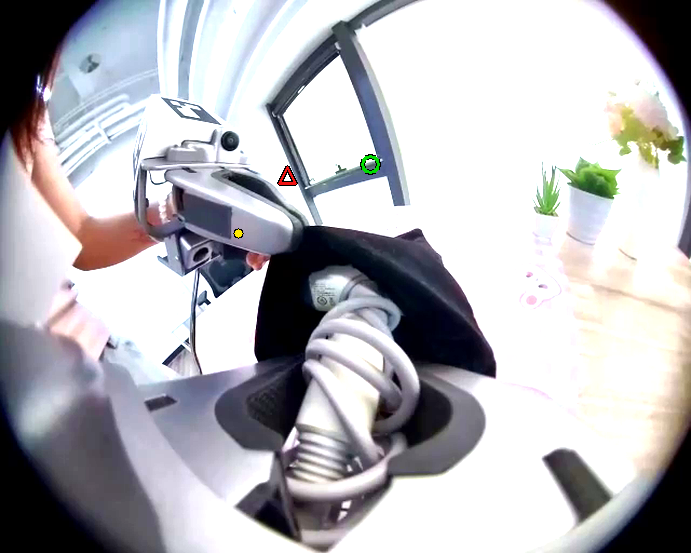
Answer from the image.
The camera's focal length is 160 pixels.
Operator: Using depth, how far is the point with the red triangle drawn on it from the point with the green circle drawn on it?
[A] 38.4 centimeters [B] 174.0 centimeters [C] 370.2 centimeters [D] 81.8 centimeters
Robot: D
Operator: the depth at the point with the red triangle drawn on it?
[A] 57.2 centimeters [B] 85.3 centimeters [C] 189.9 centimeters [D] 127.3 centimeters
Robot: D
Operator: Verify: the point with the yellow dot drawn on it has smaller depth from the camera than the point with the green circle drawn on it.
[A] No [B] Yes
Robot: B
